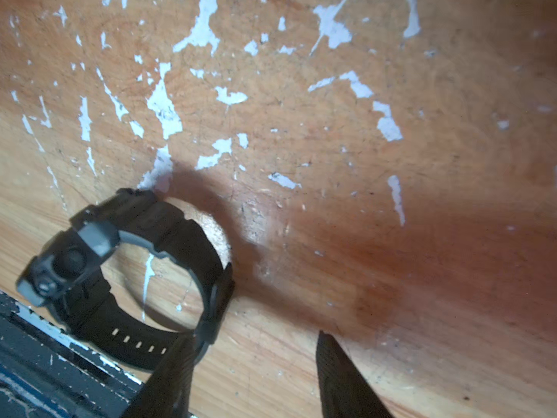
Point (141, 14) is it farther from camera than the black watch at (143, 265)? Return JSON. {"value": false}
